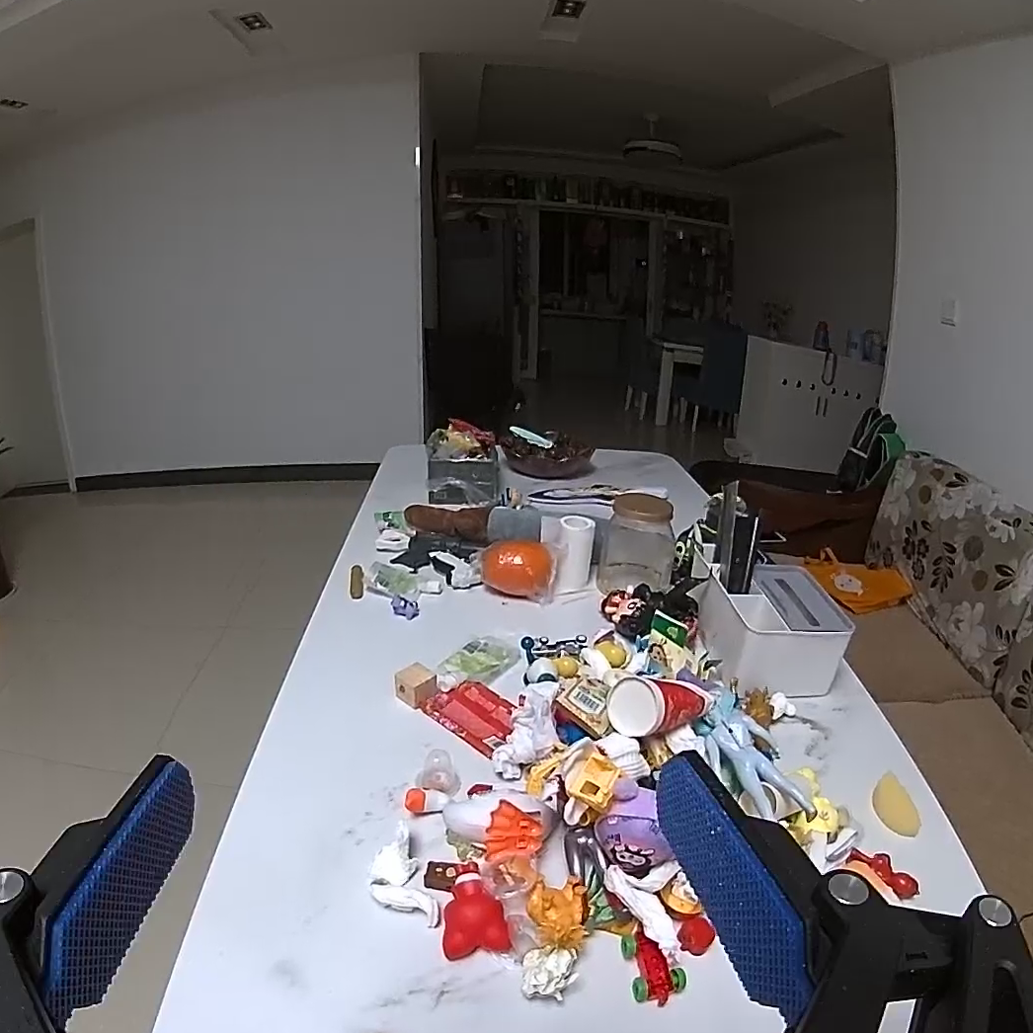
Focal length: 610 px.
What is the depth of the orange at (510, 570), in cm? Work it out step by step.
True span ≈ 11.2 cm
Opposite edges: (480, 570), (555, 570)
Span in pixels = 555 - 480 = 75 px
Depth = focal length * true span / span in pixels = 610 * 11.2 / 75 = 91.1 cm
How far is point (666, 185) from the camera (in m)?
5.05
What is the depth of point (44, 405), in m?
3.33
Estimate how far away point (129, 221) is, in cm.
276.6
